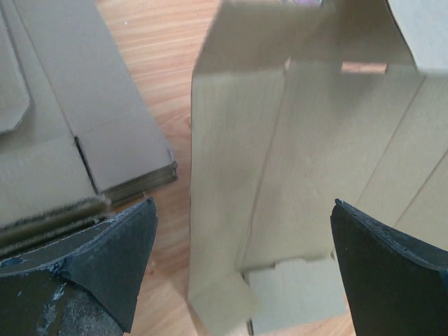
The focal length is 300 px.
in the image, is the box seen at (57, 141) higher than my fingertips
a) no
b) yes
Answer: b
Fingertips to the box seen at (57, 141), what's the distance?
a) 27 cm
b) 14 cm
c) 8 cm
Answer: b
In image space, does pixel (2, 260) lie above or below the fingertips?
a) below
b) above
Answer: a
